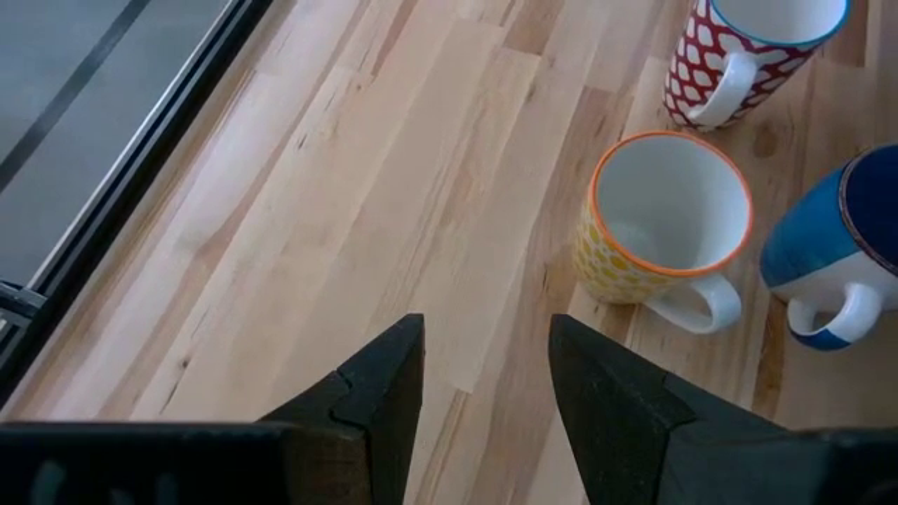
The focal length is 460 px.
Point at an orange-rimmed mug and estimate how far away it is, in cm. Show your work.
Location: (665, 216)
Edge pixels: (653, 309), (677, 133)
Apparent size = sqrt((677 - 653)^2 + (309 - 133)^2) = 178 px
Actual size ≈ 11.0 cm
Depth = focal length * actual size / apparent size = 460 * 11.0 / 178 = 28.4 cm
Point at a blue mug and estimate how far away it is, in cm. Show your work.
Location: (831, 247)
Edge pixels: (829, 177), (829, 349)
Apparent size = 349 - 177 = 172 px
Actual size ≈ 9.9 cm
Depth = focal length * actual size / apparent size = 460 * 9.9 / 172 = 26.5 cm
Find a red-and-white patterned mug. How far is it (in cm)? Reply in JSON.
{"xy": [749, 39], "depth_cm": 27.2}
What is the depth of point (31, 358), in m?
0.337
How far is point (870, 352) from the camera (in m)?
0.307
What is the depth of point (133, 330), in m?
0.344
